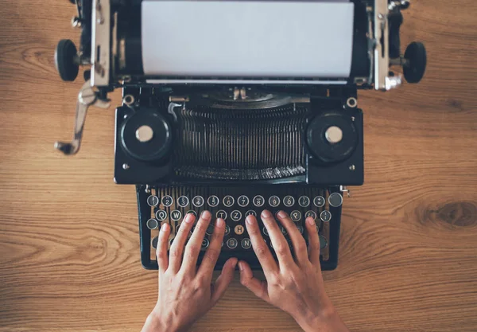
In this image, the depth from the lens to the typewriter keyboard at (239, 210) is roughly 84 centimeters.
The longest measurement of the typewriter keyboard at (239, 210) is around 25 centimeters.
